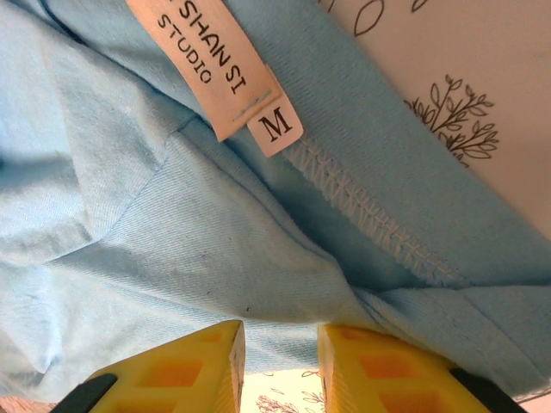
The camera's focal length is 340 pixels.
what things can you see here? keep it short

a blue garment with tags, a plant-print surface, yellow gripper fingers

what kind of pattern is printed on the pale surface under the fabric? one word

leafy

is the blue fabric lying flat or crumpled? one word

crumpled

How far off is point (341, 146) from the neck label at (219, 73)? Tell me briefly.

They're about 3.1 cm apart.

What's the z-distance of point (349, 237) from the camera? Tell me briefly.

Estimated at 7.9 cm.

